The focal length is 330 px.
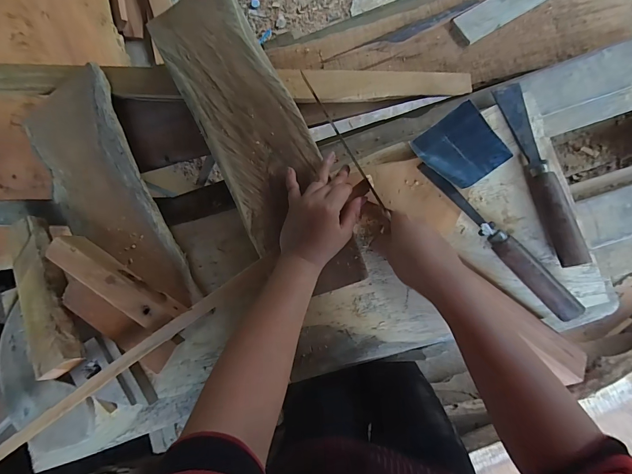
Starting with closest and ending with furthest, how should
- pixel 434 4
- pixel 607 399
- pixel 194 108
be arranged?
1. pixel 194 108
2. pixel 434 4
3. pixel 607 399

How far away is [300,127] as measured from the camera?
0.428 m

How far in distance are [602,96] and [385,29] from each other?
33.3cm

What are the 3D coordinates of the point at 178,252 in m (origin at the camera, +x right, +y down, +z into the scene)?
(-0.204, 0.023, 0.483)

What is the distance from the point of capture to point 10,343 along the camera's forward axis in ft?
1.615

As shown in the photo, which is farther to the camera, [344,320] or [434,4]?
[434,4]

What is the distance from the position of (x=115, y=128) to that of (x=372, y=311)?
47.2cm

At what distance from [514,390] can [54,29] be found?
1373 mm

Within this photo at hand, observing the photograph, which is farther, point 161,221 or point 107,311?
point 161,221

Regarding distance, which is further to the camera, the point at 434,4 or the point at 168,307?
the point at 434,4

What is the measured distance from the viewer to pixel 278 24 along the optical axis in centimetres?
126.7

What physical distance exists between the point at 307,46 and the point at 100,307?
1.675ft

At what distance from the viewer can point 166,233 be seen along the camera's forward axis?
48.8cm

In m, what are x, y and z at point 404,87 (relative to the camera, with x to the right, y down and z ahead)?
(0.133, -0.227, 0.503)

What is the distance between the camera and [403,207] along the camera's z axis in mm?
465

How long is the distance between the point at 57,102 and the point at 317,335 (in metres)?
0.534

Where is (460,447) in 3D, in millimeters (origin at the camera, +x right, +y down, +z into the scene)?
(236, 344, 564)

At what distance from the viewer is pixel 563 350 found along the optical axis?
0.423m

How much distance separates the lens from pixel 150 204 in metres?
0.490

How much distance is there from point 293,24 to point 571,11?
3.237 feet

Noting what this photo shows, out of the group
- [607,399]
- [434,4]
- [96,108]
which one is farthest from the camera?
[607,399]

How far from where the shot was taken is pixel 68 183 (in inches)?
19.29

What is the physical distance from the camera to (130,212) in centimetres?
48.8
